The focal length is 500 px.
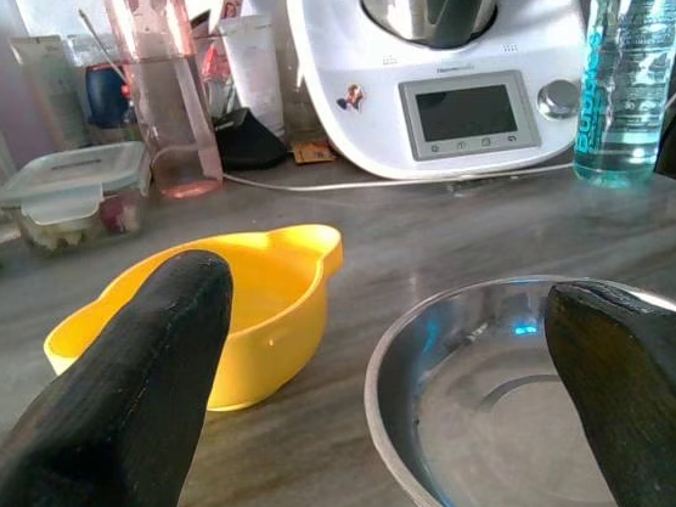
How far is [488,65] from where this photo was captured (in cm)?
48.7

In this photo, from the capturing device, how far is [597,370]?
0.262ft

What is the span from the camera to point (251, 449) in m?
0.210

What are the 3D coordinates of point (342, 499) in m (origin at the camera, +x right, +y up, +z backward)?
(0.002, -0.092, -0.184)

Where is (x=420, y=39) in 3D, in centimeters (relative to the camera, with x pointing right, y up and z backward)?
(8.3, 21.5, -49.3)

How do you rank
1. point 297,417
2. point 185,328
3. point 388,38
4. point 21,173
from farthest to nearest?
1. point 388,38
2. point 21,173
3. point 297,417
4. point 185,328

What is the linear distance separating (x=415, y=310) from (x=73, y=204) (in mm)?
296

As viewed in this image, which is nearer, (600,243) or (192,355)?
(192,355)

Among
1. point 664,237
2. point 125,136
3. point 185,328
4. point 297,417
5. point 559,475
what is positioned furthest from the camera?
point 125,136

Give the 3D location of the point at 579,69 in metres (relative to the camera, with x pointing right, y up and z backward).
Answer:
(0.243, 0.184, -0.485)

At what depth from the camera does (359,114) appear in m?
0.464

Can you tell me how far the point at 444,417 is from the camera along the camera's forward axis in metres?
0.210

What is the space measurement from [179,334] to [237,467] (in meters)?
0.152

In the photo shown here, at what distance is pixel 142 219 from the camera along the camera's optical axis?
17.80 inches

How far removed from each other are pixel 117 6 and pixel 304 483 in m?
0.437

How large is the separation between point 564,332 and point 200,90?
0.487 meters

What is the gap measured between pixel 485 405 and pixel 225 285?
0.513 ft

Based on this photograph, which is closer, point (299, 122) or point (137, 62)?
point (137, 62)

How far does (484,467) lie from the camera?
18.7cm

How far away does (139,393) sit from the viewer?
6.2 centimetres

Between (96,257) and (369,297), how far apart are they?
0.246 m

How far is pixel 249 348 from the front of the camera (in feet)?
0.640

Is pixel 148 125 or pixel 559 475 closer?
pixel 559 475
